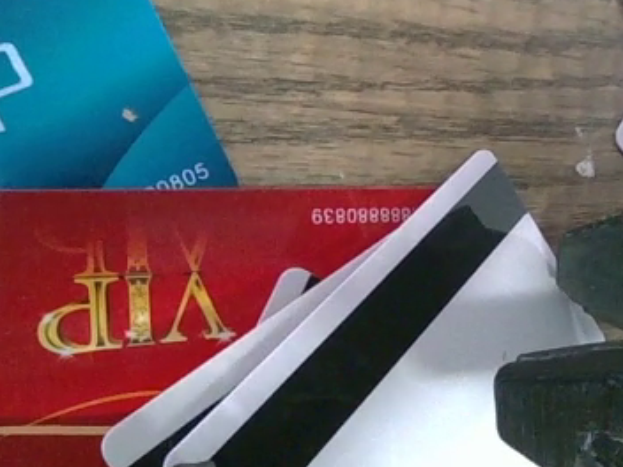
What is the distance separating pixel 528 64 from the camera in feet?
0.465

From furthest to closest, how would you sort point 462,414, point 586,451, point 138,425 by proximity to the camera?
point 462,414
point 138,425
point 586,451

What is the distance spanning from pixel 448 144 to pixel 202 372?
0.063 meters

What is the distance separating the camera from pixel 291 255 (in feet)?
0.401

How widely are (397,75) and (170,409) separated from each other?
0.236 ft

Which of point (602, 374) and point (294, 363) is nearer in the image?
point (602, 374)

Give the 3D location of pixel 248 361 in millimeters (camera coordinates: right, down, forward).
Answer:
(-10, 22, 118)

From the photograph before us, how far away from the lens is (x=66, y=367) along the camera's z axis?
11.0 cm

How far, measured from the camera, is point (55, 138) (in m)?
0.111

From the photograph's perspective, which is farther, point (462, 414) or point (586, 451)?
point (462, 414)

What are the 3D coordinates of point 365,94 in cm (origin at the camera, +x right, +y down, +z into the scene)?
(1.0, -2.6, 12.9)

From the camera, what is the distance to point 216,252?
11.8 cm

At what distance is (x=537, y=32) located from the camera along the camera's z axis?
0.143m

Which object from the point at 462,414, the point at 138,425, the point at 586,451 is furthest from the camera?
the point at 462,414

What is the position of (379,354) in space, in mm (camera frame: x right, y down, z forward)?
(13, 22, 126)

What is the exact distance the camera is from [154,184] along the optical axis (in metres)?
0.115

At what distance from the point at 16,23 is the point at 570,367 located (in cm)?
9.6

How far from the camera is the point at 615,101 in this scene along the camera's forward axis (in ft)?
0.493

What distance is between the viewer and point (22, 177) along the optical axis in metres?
0.109

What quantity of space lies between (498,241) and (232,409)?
0.061 m

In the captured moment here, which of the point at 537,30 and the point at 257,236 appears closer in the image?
the point at 257,236

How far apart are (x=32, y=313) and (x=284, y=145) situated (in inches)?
1.90

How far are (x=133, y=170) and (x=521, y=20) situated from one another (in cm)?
8.4
